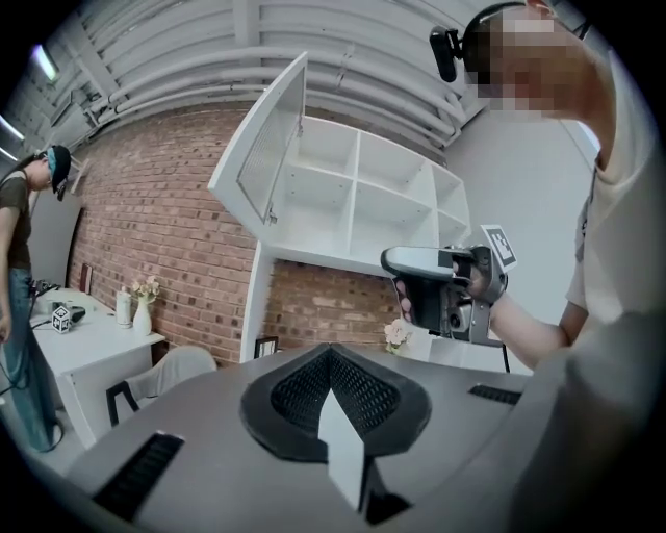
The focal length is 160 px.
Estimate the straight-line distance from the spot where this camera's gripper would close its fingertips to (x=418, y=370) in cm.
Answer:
5.8

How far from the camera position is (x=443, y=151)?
1.232 meters

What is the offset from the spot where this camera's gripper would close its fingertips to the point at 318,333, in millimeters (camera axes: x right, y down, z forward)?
(-66, 298, 666)

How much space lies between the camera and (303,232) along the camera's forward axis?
74.5 cm

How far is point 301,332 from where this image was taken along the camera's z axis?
759 millimetres

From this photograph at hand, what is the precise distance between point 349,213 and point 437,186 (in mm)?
763

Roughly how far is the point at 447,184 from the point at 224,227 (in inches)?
53.19

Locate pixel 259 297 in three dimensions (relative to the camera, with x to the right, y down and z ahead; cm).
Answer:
(-26.4, 11.7, 55.5)

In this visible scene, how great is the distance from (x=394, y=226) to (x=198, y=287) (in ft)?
3.709

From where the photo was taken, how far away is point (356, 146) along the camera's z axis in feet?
1.990

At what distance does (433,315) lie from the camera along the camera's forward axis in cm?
17.5

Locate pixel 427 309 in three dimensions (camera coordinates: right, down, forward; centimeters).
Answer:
(12.3, 5.5, 17.7)

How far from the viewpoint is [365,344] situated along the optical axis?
0.820 m

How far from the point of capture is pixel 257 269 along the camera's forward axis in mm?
467

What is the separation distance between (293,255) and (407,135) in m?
1.570

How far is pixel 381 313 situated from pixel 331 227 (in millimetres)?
558

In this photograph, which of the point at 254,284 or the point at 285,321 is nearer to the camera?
the point at 254,284

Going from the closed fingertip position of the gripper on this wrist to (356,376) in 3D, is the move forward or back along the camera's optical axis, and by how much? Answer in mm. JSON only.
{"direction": "back", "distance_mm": 33}

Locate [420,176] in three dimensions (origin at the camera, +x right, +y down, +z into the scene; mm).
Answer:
(510, -505, 741)

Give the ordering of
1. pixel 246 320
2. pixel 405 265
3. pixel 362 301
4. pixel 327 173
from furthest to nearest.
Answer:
pixel 362 301 → pixel 327 173 → pixel 246 320 → pixel 405 265

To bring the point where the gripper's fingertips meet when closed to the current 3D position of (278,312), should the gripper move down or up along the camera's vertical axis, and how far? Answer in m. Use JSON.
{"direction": "down", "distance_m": 0.181}

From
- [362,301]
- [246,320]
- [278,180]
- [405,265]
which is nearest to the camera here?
[405,265]

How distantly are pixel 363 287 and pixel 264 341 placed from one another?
56.3 cm

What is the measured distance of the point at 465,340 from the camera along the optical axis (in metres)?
0.136

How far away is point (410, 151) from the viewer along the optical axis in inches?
26.13

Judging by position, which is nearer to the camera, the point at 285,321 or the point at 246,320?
the point at 246,320

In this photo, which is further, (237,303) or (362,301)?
(362,301)
